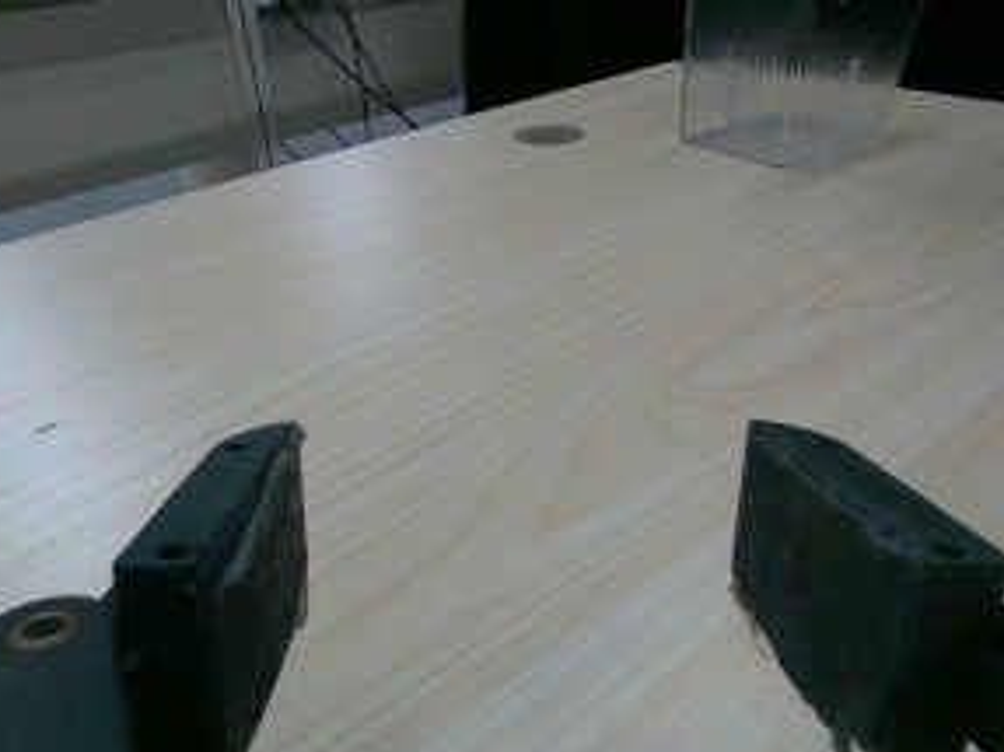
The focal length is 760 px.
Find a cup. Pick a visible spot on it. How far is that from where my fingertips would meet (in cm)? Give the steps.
Where the fingertips would meet: at (526, 470), depth ≈ 11.4 cm
Cup: at (795, 78), depth ≈ 40.0 cm
Ahead = object depth − fingertip depth = 40.0 − 11.4 = 28.6 cm
Right of the fingertips ≈ 16.8 cm
Down from the fingertips ≈ -18.9 cm
Distance = √(ahead² + right² + down²) = √(28.6² + 16.8² + (-18.9)²) = 38.2 cm
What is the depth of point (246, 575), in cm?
7.6
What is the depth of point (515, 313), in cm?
31.1
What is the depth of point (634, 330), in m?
0.295
